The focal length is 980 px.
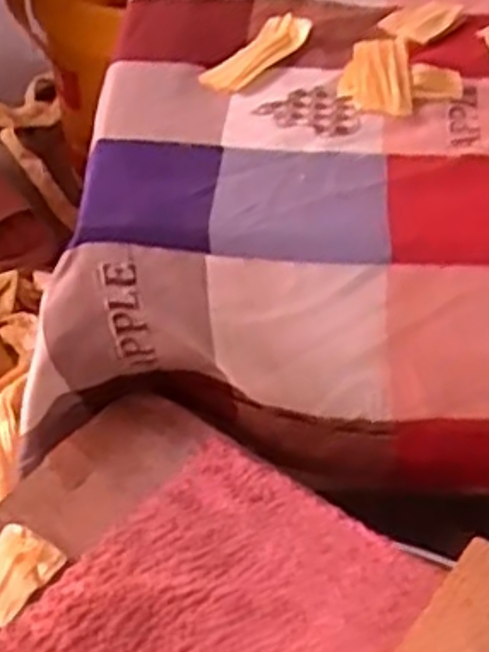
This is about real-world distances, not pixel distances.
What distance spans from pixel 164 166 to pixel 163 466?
5.49 inches

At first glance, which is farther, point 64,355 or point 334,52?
point 334,52

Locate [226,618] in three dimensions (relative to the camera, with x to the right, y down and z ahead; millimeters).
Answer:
(-7, 118, 392)

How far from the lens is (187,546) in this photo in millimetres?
416

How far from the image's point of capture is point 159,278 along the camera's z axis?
0.43 m

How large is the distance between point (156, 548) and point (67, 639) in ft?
0.18

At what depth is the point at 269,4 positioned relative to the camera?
56.6 centimetres

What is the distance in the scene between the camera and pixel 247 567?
411mm

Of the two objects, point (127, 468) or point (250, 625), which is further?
point (127, 468)

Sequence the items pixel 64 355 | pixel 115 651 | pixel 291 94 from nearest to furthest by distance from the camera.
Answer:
pixel 115 651, pixel 64 355, pixel 291 94

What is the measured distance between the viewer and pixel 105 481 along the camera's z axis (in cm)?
44.6

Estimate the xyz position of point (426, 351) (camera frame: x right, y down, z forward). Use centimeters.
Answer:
(8.0, 1.2, 44.1)

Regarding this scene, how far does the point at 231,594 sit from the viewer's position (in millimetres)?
400

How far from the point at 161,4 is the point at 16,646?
374 millimetres

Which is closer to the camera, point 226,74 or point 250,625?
point 250,625

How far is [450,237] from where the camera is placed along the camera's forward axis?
43.5 centimetres

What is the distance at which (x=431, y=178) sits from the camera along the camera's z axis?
1.513 feet

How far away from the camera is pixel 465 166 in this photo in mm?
470

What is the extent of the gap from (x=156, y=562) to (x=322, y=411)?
0.341 feet

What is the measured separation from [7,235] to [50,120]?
0.847 ft

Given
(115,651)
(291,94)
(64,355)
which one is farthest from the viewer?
(291,94)

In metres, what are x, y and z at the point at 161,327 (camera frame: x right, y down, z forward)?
(-0.037, 0.001, 0.442)

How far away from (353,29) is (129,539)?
30.9 centimetres
